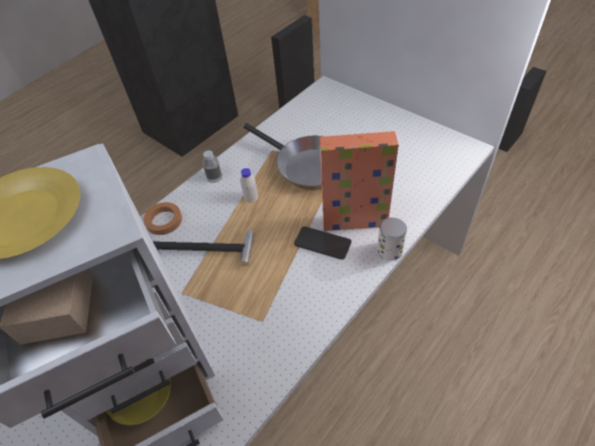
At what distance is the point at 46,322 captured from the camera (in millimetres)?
696

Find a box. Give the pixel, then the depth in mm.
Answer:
(50, 310), 695 mm

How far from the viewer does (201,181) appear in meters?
1.57

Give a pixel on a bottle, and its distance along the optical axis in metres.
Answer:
[248,186], 1.435 metres

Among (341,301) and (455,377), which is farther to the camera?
(455,377)

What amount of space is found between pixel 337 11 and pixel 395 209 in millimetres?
760

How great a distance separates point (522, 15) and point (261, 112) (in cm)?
175.3

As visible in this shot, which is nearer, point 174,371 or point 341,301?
point 174,371

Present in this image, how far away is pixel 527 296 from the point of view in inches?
75.69

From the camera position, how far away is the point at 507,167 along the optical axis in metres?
2.39

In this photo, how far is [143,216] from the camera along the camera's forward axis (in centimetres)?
149.0

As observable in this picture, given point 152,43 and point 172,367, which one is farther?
point 152,43

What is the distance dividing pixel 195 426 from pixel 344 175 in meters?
0.69

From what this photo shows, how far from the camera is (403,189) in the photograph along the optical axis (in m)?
1.49

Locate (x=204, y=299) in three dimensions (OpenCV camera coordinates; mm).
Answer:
(-252, 209, 1279)

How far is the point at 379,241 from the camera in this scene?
1.29 metres

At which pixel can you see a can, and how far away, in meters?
(391,239), 1.240 meters

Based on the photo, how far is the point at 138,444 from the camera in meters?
0.95

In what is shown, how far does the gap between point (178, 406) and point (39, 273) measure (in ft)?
1.77

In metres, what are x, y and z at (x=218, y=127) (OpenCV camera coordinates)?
(-0.459, -0.551, 2.708)
